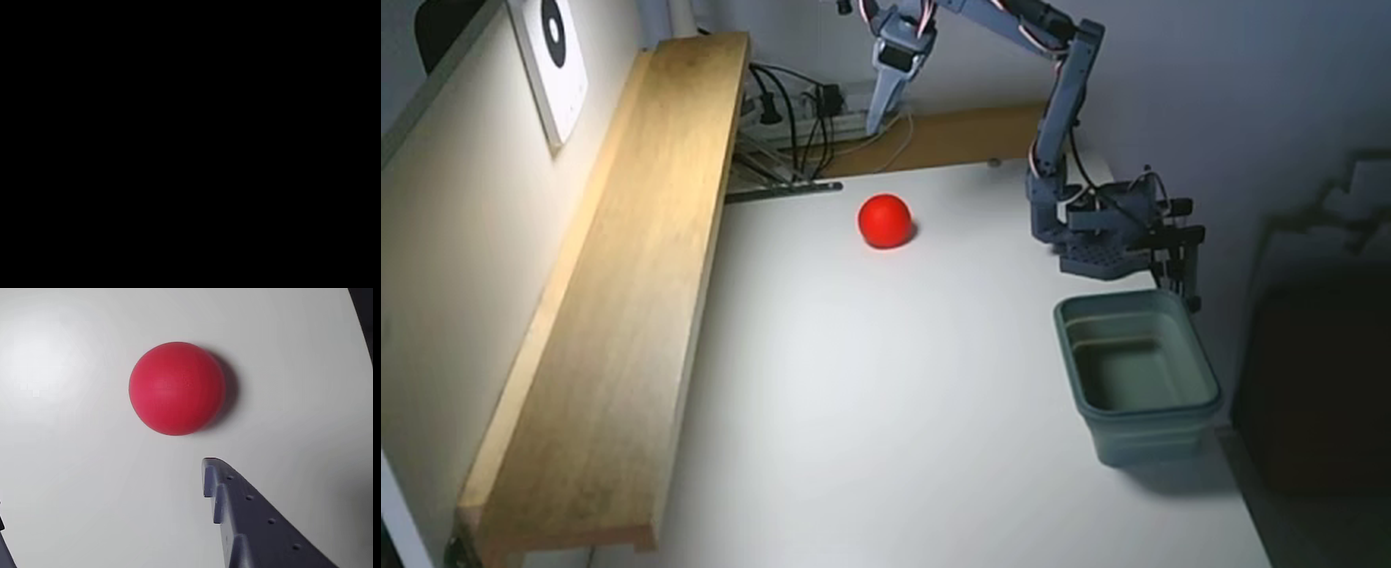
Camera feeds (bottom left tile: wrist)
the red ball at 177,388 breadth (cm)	6.0
